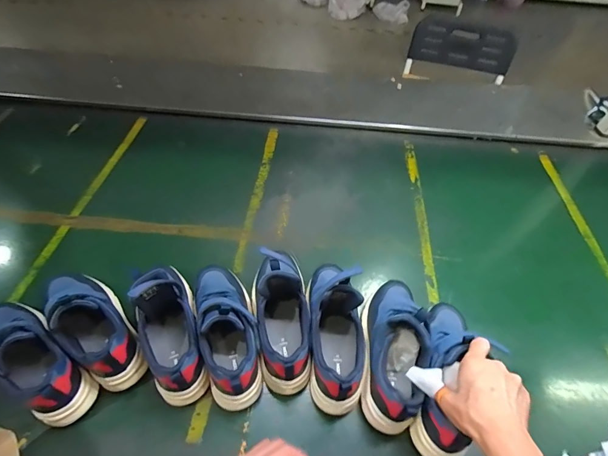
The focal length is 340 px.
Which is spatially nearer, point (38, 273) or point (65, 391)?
point (65, 391)

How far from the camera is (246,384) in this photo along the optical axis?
43.5 cm

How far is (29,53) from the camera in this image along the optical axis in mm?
1048

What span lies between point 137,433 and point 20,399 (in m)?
0.14

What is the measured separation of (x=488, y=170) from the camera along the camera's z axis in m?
0.83

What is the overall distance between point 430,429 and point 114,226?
62.6 cm

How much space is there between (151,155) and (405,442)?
81.1 cm

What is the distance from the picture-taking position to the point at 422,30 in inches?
51.89

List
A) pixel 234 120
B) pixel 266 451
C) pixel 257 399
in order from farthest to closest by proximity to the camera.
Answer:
pixel 234 120, pixel 257 399, pixel 266 451

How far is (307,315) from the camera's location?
485 mm

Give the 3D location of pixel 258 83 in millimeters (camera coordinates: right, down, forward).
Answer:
(-134, -425, 1010)

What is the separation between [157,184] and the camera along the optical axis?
2.792 ft

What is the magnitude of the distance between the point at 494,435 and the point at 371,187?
0.51m

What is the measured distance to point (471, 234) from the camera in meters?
0.73

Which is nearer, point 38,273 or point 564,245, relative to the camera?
point 38,273

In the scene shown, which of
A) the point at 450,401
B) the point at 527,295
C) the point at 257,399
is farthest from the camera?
the point at 527,295

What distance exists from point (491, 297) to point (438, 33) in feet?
3.65

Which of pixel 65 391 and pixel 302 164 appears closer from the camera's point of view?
pixel 65 391

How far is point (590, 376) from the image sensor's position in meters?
0.54

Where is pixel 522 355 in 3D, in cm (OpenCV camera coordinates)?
(37.4, 21.9, 58.6)

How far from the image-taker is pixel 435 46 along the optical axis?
4.425ft

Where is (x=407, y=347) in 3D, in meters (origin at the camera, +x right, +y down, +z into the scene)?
(0.142, 0.164, 0.470)

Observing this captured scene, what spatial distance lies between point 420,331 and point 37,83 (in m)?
1.30
